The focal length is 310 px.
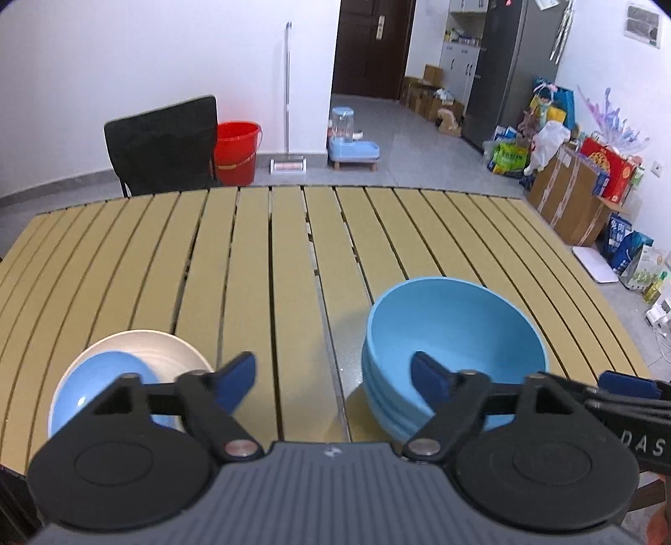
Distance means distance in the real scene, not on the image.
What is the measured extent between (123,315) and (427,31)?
420.2 centimetres

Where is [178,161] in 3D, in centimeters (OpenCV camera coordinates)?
(-49.1, -36.9, 83.8)

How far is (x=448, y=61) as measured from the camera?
2907 millimetres

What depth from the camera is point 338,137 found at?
65.77 inches

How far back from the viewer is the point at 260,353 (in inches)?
12.25

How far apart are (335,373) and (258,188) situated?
38.7cm

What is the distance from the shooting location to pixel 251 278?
38.6 cm

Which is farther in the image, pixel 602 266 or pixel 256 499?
pixel 602 266

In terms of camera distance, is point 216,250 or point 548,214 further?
point 548,214

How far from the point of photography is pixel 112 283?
13.97 inches

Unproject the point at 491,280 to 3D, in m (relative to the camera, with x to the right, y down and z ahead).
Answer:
(0.232, 0.001, 0.425)

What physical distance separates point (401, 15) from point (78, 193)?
3754mm

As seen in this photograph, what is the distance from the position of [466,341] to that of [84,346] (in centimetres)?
42.5

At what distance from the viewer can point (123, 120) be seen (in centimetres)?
65.0

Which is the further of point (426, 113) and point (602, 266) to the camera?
point (426, 113)

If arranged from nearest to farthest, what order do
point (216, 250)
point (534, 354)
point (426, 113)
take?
point (534, 354)
point (216, 250)
point (426, 113)

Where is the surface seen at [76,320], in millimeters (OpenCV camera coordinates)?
(-340, 53, 303)

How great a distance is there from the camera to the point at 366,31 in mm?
2804

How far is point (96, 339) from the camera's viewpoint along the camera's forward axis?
29.0 cm

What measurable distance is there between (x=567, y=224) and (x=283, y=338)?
6.086 ft

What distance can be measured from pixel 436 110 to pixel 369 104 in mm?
781

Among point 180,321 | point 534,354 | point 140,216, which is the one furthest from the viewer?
point 140,216

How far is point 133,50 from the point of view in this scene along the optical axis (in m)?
1.036
